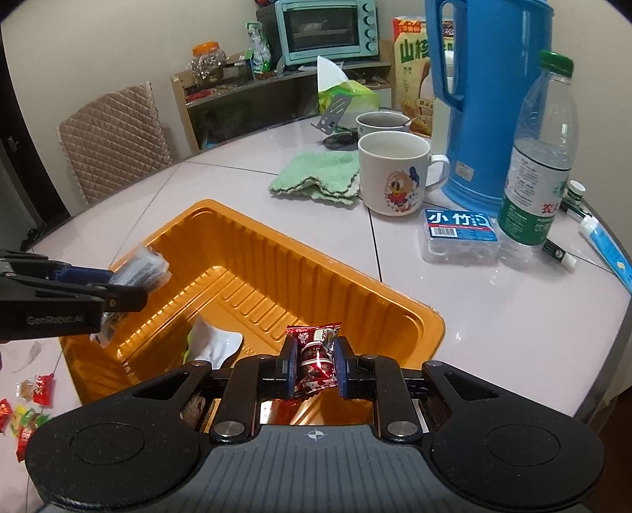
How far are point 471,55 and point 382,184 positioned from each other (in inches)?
7.50

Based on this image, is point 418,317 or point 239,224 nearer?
point 418,317

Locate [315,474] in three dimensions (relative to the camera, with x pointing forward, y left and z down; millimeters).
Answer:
(44, 0, 36)

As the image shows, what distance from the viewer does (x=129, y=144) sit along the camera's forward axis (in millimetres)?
916

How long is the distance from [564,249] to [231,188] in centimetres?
49.7

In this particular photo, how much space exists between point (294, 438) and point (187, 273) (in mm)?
284

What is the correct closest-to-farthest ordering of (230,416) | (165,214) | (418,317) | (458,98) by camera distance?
1. (230,416)
2. (418,317)
3. (458,98)
4. (165,214)

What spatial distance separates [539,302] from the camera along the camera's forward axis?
0.792ft

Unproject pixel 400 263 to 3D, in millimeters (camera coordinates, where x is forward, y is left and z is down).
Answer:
(301, -89, -9)

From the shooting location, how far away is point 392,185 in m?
0.307

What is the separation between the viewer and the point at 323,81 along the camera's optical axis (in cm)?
51.8

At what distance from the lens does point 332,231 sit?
346 mm

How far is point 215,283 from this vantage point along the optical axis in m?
0.305

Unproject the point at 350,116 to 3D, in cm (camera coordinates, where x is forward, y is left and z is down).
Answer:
(46.6, -6.3, -27.4)

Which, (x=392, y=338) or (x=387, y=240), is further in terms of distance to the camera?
(x=387, y=240)

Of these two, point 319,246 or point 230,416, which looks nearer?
point 230,416

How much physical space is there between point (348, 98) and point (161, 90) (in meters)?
1.069

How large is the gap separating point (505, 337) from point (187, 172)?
57.6cm

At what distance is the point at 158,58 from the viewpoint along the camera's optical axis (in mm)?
901

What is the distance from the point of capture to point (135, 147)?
3.071 ft

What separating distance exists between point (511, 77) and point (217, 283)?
0.392 meters

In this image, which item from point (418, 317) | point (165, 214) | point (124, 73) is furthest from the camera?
point (124, 73)

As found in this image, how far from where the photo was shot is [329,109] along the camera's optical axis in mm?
485
